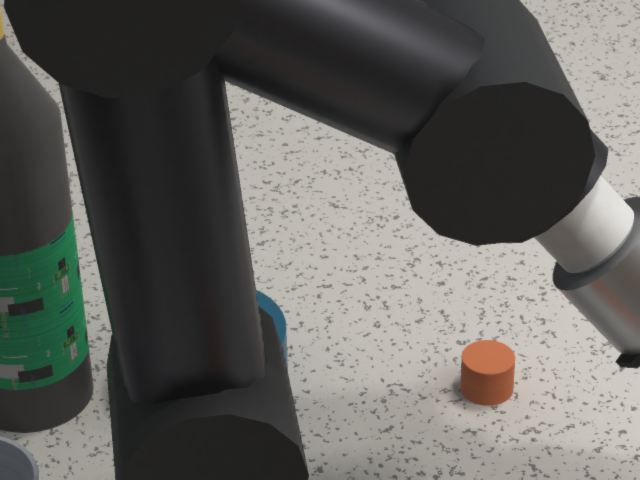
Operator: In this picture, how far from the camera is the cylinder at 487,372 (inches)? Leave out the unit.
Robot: 49.5
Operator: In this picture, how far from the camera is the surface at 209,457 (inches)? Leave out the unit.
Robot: 39.5
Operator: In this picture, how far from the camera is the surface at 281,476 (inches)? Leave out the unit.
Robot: 40.1
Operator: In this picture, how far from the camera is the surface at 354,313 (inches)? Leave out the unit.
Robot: 53.6
